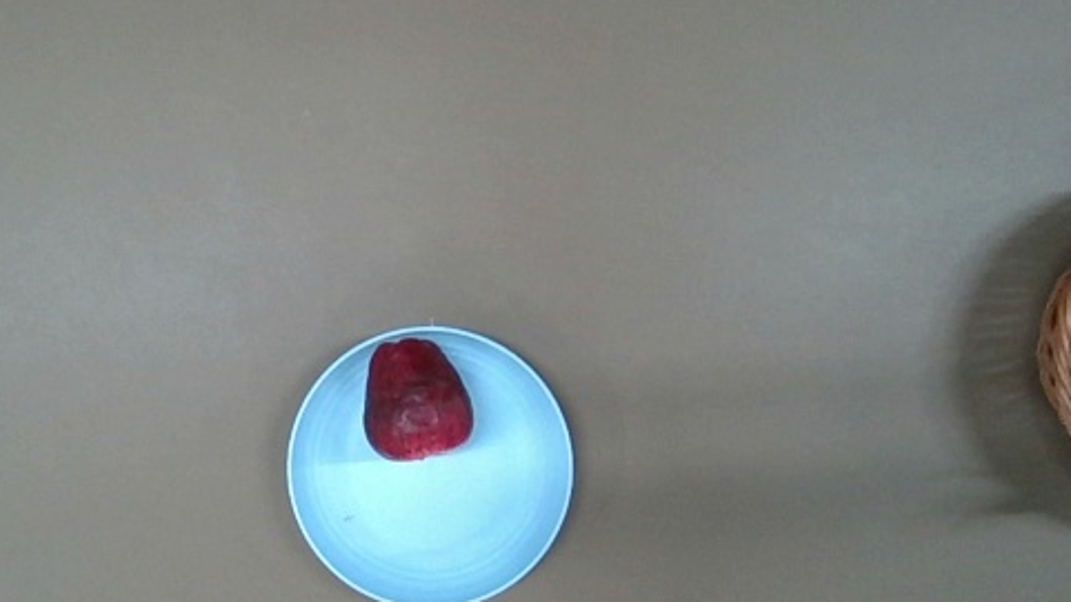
(1) Quick check: width of the apple? In mm, please.
Solution: ~65 millimeters
(2) What's the camera depth reading for the apple? In mm, please.
Solution: ~527 millimeters
(3) What's the length of the vector from the blue plate at (441,523) to the apple at (418,398)? In mm, please.
Solution: ~131 millimeters
